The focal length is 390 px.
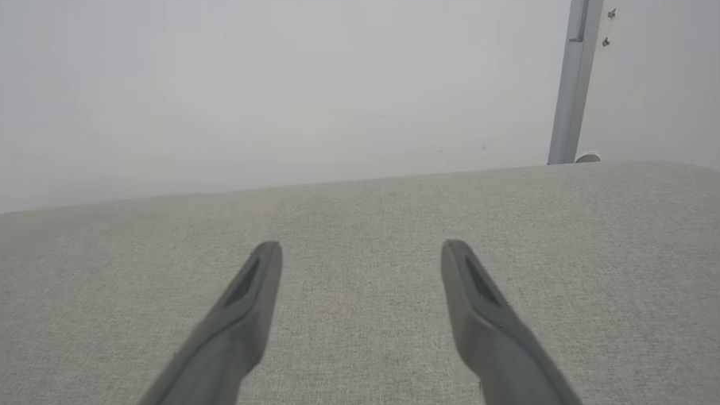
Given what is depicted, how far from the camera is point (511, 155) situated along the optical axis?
0.615 metres

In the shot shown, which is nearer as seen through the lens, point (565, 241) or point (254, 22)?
point (565, 241)

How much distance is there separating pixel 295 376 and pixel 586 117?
2.015ft

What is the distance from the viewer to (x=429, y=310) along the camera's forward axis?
0.279 meters

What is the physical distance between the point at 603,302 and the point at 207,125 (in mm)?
544

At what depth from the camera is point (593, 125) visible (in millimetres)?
645

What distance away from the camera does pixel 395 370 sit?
24.7 cm

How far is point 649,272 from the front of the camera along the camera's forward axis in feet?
0.958

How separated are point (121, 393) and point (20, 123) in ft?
1.851

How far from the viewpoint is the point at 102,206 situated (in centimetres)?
48.7

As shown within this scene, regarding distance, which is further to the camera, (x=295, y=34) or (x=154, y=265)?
(x=295, y=34)

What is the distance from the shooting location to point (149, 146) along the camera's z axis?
2.009ft

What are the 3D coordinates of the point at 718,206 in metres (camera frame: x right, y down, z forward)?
(0.327, 0.003, 0.357)

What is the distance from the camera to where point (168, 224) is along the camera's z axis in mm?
417

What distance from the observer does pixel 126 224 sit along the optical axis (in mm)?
432

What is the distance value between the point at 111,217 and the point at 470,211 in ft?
1.325

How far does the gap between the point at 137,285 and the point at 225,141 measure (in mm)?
316

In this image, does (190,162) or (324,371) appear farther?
(190,162)

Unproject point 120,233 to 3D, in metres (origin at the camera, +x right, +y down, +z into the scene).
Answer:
(-0.256, 0.034, 0.418)

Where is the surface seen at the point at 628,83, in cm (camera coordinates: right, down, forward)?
(41.8, -18.5, 60.7)

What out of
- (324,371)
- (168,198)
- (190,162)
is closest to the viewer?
(324,371)

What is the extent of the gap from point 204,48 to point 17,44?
27.5 cm

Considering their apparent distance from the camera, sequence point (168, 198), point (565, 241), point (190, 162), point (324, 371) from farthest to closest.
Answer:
1. point (190, 162)
2. point (168, 198)
3. point (565, 241)
4. point (324, 371)
